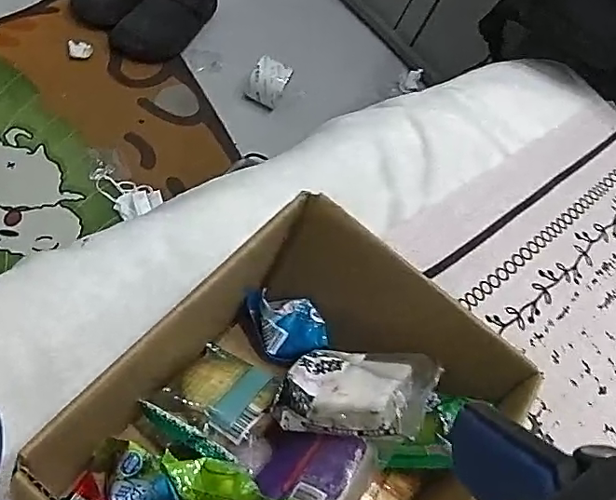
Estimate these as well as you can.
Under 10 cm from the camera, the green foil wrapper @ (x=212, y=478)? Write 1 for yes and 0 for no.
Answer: 0
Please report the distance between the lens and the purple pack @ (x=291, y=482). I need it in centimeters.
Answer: 29.9 cm.
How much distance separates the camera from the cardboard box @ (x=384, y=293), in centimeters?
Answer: 34.5 cm.
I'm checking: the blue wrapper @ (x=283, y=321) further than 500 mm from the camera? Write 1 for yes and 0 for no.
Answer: 0
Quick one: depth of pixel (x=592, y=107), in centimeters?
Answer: 64.7 cm.
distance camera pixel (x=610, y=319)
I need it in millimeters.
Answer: 486 mm.
